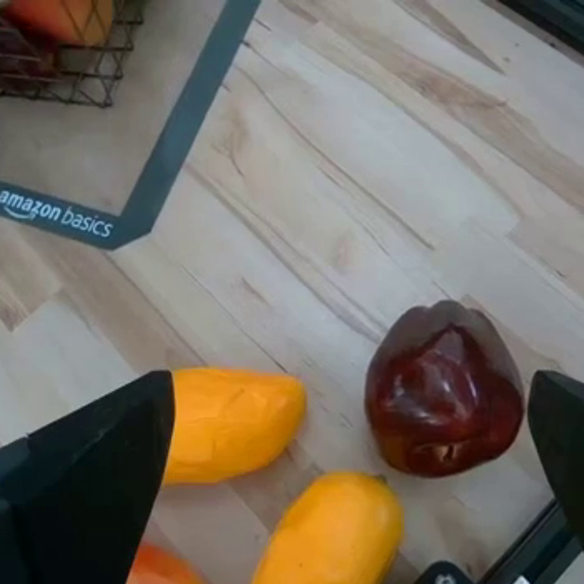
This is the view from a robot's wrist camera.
### Tell me the along-axis distance from the gripper's tips to the dark red pepper seen at (443, 391).
11.2 cm from the fingertips.

### Is the target, the dark red pepper seen at (443, 391), left or right of where the fingers are?
Right for the dark red pepper seen at (443, 391).

